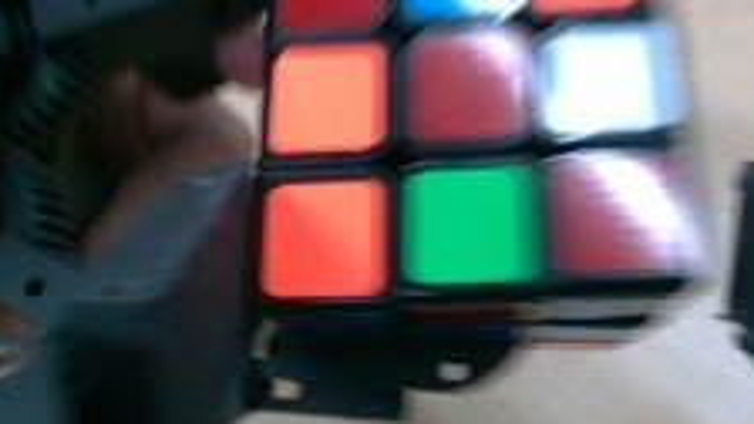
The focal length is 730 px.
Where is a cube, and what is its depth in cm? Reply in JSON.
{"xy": [476, 102], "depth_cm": 10.7}
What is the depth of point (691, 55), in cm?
26.4
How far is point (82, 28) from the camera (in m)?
0.13
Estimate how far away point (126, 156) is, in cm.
16.5
